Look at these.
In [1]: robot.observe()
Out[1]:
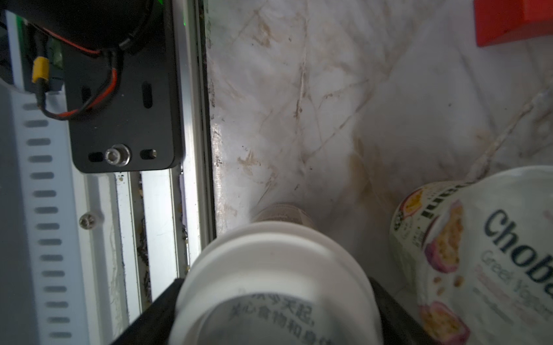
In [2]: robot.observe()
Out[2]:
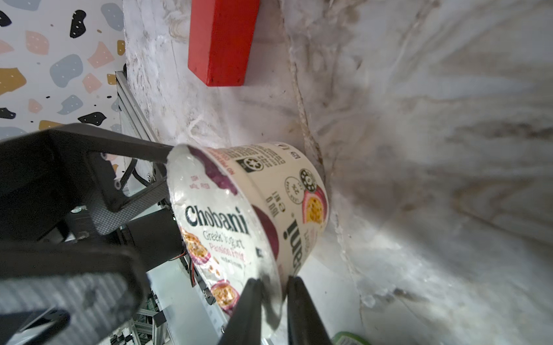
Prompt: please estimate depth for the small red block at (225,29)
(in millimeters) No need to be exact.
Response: 125

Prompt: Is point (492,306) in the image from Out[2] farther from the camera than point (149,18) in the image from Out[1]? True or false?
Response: false

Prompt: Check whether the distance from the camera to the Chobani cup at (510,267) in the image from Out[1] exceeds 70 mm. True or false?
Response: true

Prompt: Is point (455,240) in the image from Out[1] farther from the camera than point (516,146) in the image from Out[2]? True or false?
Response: true

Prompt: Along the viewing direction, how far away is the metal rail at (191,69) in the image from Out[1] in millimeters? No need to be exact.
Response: 145

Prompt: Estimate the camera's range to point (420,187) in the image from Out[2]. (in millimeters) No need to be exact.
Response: 94

